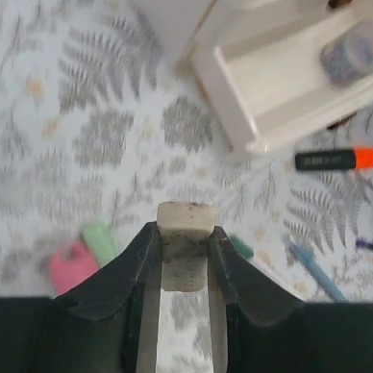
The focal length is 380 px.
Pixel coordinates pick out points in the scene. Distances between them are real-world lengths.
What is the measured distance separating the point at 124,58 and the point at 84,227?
7.17 inches

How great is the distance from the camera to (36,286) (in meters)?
0.362

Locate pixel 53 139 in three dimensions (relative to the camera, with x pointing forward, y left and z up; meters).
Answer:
(0.377, 0.133, 0.047)

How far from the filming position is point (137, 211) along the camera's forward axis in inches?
15.48

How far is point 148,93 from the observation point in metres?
0.406

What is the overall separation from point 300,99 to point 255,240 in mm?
175

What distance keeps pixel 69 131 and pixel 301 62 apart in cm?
28.0

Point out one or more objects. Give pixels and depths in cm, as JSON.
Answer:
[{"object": "tiny tan block", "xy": [183, 251], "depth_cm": 13.8}]

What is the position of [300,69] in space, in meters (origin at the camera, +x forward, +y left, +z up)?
(0.448, -0.136, 0.139)

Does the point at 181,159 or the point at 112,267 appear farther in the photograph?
the point at 181,159

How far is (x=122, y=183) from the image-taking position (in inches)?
15.43

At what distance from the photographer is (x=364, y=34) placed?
41.3 cm

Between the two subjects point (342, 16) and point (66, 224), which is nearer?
point (66, 224)

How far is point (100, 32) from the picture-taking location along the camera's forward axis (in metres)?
0.398

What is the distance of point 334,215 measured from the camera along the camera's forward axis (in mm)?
455

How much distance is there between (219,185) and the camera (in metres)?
0.419

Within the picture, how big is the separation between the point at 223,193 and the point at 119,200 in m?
0.114

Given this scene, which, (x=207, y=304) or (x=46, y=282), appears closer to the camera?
(x=207, y=304)
